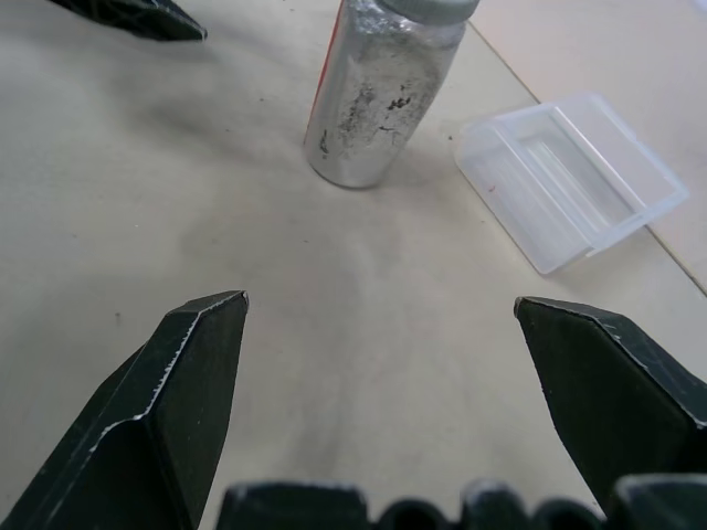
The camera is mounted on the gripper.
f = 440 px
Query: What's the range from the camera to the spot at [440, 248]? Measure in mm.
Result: I'd estimate 244 mm.
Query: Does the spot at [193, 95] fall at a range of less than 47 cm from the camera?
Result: Yep
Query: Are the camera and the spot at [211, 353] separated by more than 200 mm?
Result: Nope
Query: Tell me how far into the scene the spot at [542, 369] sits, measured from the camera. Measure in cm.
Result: Maybe 9.4 cm.
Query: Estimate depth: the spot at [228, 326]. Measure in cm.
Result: Looks like 9.1 cm.
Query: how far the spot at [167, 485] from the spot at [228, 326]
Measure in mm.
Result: Just about 34 mm.
